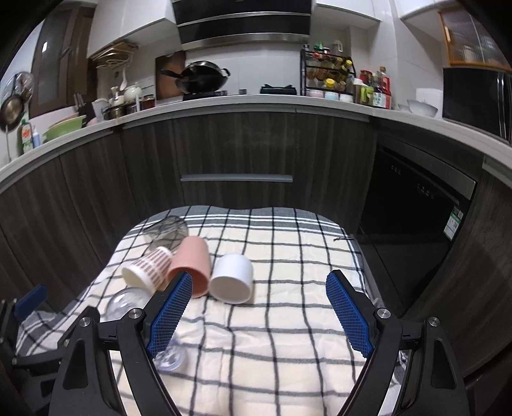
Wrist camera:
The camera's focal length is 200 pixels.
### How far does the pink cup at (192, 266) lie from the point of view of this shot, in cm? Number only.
28.8

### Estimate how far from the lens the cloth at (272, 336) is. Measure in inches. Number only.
10.0

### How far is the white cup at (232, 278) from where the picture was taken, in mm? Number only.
276

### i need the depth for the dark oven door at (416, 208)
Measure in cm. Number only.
51.9

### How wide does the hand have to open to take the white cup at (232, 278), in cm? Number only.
6.3

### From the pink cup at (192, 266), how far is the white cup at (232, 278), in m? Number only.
0.067

